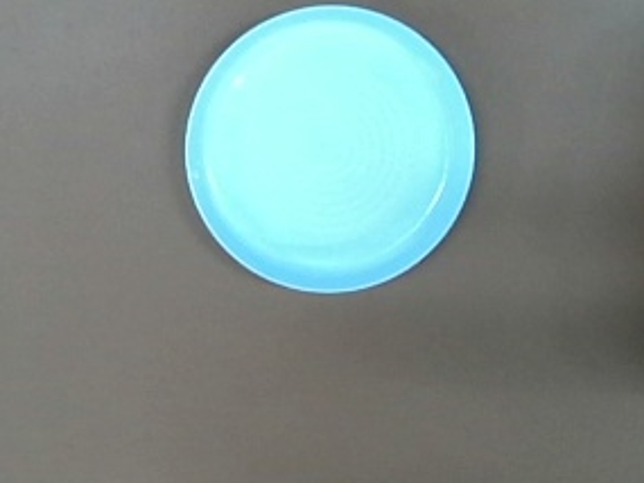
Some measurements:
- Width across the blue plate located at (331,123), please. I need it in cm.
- 18.5 centimeters
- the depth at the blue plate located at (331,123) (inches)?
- 22.7 inches
